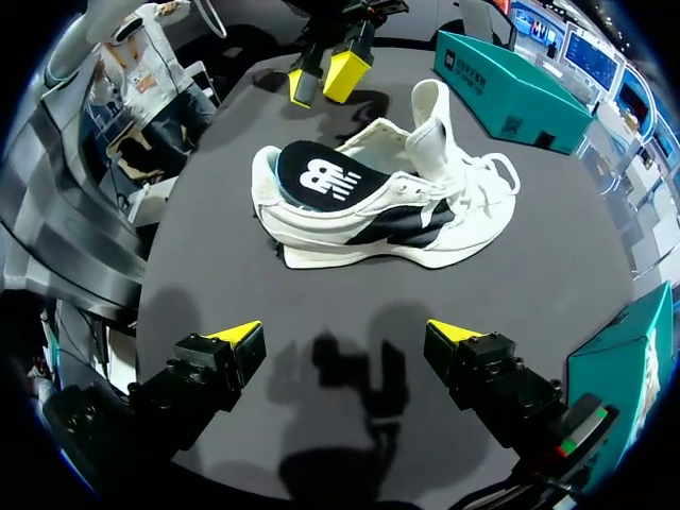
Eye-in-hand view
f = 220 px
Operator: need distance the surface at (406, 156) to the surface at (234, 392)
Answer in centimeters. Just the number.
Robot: 22.4
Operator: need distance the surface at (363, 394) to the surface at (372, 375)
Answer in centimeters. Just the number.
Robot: 2.2
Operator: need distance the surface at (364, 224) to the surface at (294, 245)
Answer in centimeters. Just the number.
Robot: 7.6
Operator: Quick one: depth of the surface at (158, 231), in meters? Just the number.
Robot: 0.288
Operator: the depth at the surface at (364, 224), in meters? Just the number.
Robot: 0.175
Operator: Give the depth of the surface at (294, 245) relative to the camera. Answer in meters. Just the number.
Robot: 0.213
